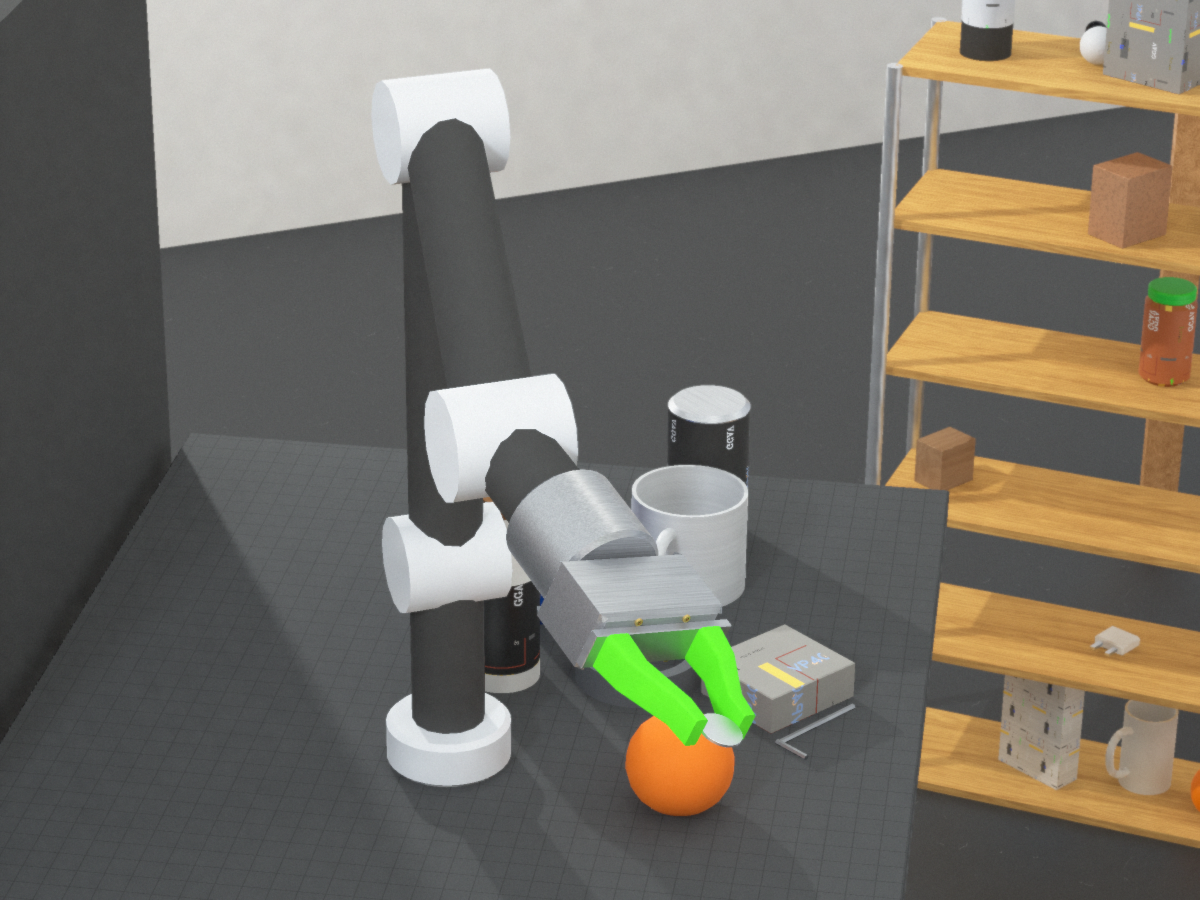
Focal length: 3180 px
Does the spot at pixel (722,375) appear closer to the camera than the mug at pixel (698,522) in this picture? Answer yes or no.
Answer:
no
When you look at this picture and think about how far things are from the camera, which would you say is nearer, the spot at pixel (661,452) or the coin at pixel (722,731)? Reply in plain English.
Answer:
The coin at pixel (722,731) sits closer.
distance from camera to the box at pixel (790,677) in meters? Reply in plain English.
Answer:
Estimated at 2.33 metres.
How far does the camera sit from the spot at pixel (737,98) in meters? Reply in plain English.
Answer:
The depth is 5.96 metres.
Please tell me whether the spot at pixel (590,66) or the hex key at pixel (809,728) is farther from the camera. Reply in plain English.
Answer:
Looks like the spot at pixel (590,66).
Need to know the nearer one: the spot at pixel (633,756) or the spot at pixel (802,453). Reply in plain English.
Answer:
The spot at pixel (633,756), I think.
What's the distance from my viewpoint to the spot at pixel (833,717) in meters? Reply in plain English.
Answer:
2.34 metres or so.
